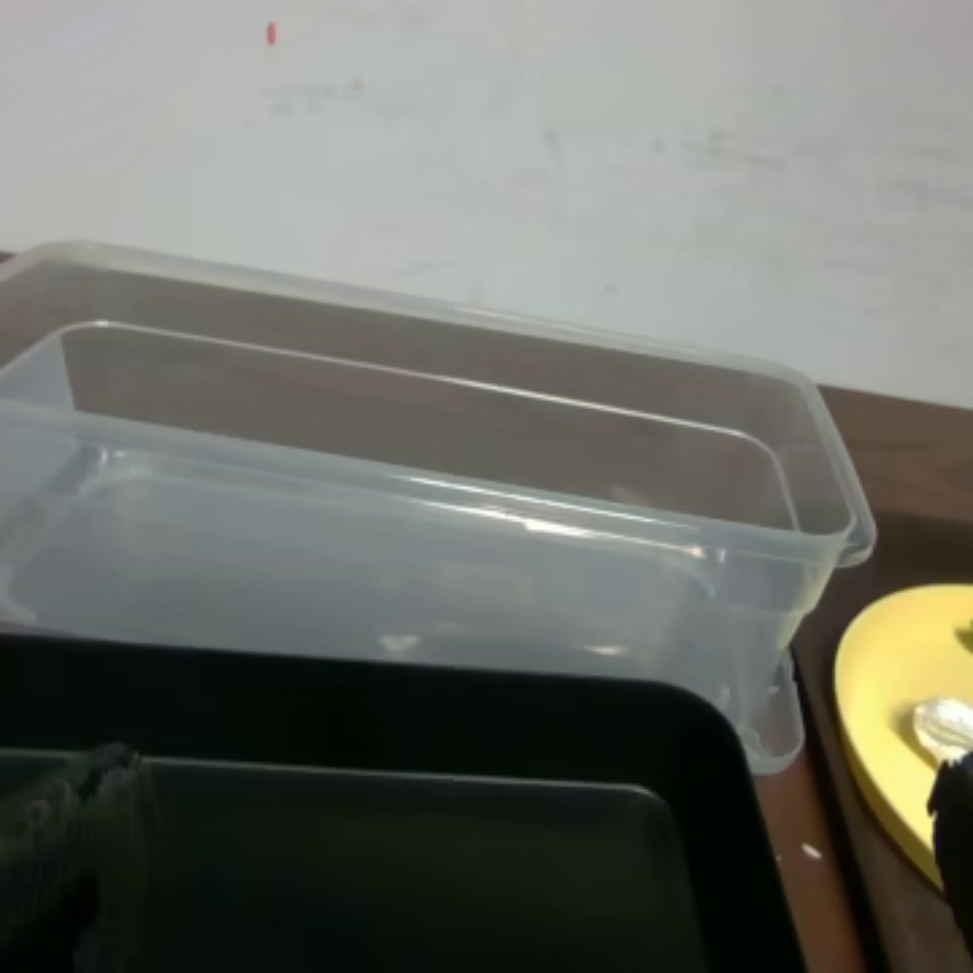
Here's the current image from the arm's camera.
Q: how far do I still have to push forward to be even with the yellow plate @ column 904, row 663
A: Roughly 21.8 centimeters
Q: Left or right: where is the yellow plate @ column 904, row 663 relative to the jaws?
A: Right
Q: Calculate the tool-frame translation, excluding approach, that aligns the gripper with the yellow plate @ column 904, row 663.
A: Right 14.5 centimeters; down 14.9 centimeters
